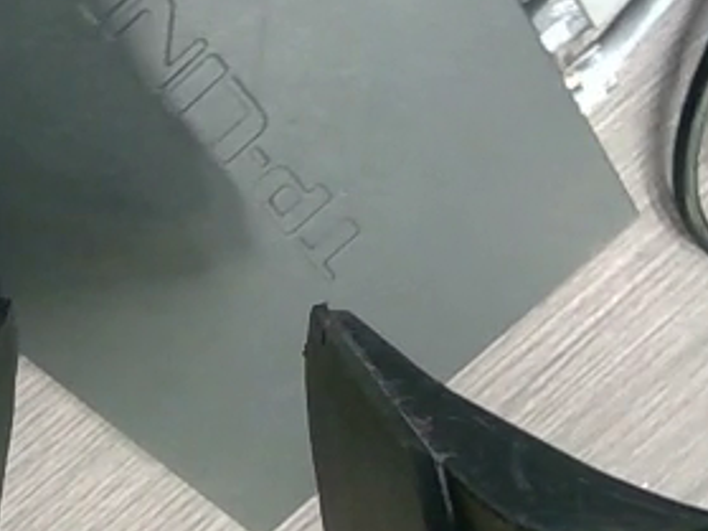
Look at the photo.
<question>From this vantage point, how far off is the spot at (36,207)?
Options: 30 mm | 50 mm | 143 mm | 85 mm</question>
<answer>143 mm</answer>
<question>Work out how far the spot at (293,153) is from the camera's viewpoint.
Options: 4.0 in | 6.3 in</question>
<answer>6.3 in</answer>
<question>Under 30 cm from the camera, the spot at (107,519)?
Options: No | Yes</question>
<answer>Yes</answer>
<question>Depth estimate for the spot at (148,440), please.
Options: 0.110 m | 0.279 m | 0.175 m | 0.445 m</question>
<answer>0.175 m</answer>
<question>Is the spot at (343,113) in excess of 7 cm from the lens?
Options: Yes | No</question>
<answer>Yes</answer>
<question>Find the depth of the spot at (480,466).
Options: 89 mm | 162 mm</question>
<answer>89 mm</answer>
